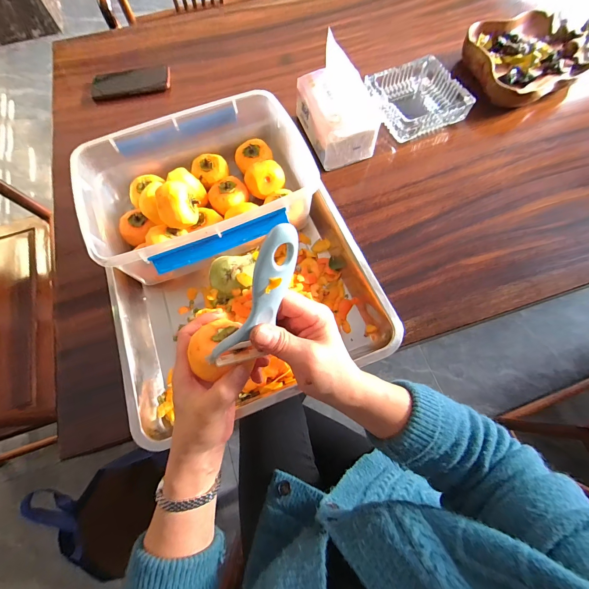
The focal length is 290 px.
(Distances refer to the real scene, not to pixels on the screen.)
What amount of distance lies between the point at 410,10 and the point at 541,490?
37.31 inches

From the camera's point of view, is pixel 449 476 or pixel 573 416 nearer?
pixel 449 476

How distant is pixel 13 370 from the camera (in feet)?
2.376

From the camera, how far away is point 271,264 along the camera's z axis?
0.628ft

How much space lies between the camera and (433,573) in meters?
0.207

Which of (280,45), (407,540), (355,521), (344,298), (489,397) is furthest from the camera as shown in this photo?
(489,397)

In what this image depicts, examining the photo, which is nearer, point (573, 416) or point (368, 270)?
point (368, 270)

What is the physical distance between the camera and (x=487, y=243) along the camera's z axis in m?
0.458

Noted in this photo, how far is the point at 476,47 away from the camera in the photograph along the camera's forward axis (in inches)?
22.34

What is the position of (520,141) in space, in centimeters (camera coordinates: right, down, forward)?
(41.7, -28.2, 53.2)

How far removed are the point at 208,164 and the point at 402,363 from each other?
970 mm

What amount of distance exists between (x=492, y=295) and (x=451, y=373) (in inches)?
32.28

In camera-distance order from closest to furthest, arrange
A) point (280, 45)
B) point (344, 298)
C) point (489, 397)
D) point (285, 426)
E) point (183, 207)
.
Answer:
point (183, 207) → point (344, 298) → point (285, 426) → point (280, 45) → point (489, 397)

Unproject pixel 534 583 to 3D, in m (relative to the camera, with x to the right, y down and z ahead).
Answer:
(0.149, 0.180, 0.180)

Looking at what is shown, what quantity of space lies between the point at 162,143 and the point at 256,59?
0.353m

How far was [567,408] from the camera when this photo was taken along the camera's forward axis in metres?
1.206

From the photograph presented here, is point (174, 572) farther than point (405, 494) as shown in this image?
No

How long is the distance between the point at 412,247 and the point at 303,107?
31.8cm

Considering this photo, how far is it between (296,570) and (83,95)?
87.3 centimetres

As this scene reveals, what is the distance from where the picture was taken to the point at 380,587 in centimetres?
22.3

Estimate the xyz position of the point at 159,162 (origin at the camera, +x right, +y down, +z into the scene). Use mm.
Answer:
(-236, -231, 505)

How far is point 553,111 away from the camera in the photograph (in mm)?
570

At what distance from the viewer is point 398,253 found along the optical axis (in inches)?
18.05
